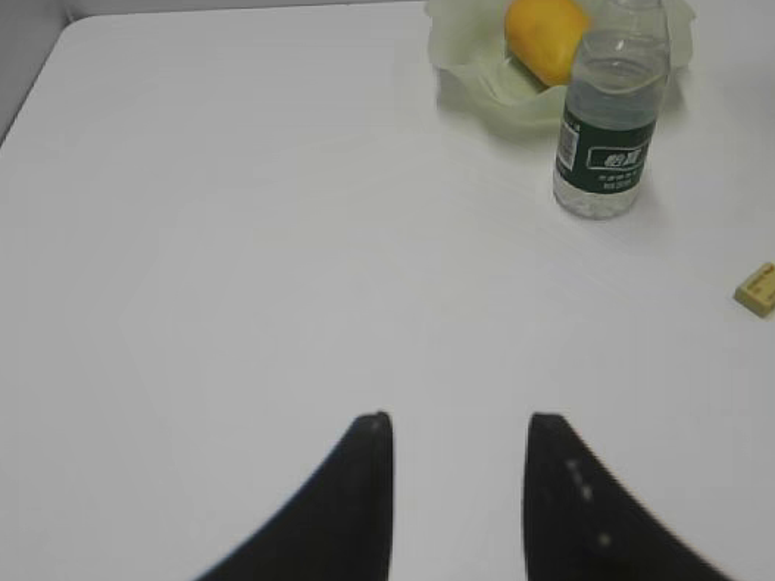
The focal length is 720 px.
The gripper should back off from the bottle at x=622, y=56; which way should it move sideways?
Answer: Left
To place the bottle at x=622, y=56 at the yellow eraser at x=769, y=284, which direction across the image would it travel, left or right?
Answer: Right
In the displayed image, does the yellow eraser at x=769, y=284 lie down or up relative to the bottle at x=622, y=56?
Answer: Down
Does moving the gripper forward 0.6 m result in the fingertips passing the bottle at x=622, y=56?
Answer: Yes
